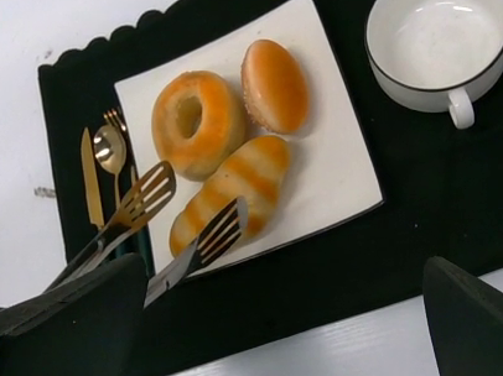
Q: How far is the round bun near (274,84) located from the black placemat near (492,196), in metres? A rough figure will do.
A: 0.19 metres.
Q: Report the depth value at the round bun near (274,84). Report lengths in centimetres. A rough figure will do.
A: 39 centimetres.
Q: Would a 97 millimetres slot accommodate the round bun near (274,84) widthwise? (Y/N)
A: Y.
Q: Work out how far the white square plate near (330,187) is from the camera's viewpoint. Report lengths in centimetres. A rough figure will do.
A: 40 centimetres.
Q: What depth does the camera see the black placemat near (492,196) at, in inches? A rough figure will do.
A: 14 inches.
